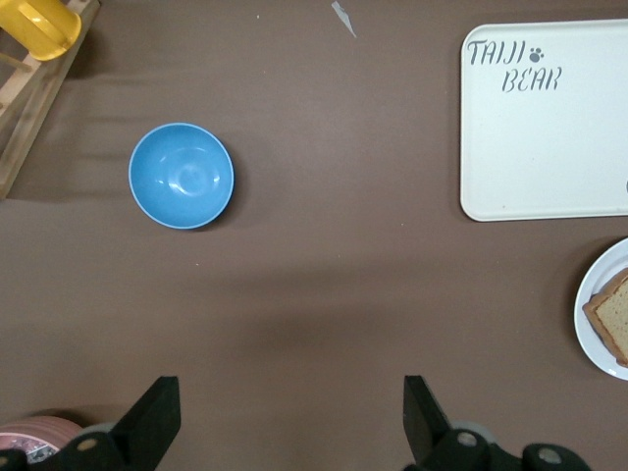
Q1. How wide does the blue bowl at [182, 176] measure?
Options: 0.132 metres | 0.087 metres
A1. 0.132 metres

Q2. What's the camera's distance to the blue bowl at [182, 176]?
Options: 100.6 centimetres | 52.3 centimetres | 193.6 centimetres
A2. 52.3 centimetres

